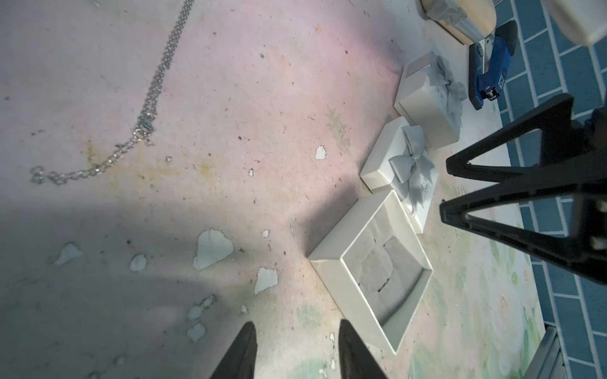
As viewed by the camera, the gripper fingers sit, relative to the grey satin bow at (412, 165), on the left.
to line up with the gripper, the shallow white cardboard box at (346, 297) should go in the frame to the left.
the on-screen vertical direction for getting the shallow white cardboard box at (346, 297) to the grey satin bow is up
